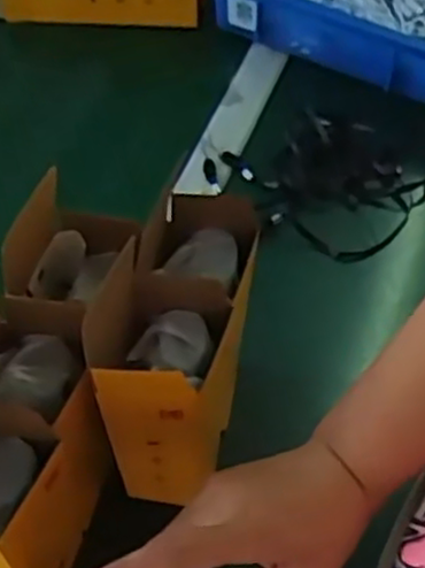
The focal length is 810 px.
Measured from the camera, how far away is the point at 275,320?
0.83 meters

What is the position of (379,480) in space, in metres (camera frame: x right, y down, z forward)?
(0.089, 0.104, 0.420)

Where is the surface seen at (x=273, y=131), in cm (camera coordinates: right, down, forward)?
(5.9, -14.5, 79.4)

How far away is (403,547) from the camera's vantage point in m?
0.41

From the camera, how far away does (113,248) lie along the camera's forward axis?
1.666ft

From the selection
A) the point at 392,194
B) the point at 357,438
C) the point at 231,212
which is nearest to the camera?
the point at 357,438

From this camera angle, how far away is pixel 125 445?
0.52 metres

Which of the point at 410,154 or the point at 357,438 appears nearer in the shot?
the point at 357,438

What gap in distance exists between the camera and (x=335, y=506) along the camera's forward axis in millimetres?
407

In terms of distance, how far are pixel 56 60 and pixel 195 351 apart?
0.55 meters

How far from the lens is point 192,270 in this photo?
20.07 inches

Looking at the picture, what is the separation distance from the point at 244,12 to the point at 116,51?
0.15 m

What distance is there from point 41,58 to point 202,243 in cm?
49.8

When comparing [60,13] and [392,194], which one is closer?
[392,194]

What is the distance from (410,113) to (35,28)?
1.358 feet

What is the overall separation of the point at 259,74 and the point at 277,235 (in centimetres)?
20.6

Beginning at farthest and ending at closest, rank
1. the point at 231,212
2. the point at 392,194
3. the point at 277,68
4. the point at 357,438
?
1. the point at 277,68
2. the point at 392,194
3. the point at 231,212
4. the point at 357,438

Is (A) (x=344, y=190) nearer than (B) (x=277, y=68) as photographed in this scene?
Yes

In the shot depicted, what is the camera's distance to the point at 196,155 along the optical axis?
79.9 cm

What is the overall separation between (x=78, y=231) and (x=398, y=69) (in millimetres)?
445

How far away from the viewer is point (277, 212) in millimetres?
746

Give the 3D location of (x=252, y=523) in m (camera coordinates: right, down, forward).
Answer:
(0.019, 0.117, 0.386)

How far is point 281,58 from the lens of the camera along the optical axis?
0.87 meters
